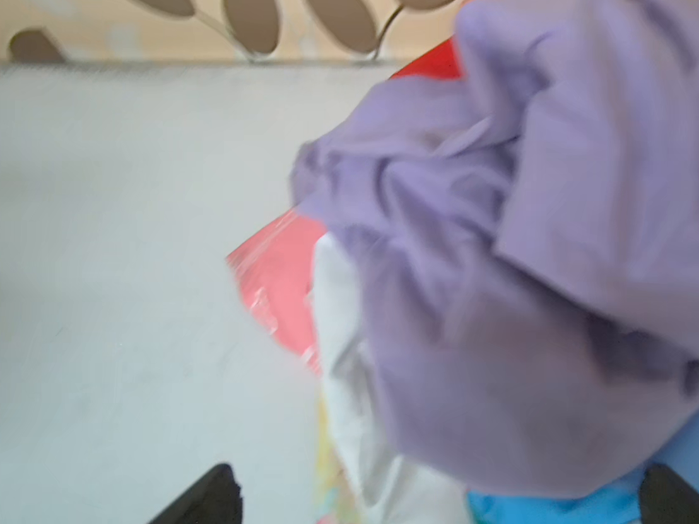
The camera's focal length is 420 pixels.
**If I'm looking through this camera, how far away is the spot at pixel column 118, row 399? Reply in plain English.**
The camera is separated from the spot at pixel column 118, row 399 by 365 millimetres.

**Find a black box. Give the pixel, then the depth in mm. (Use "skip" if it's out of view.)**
skip

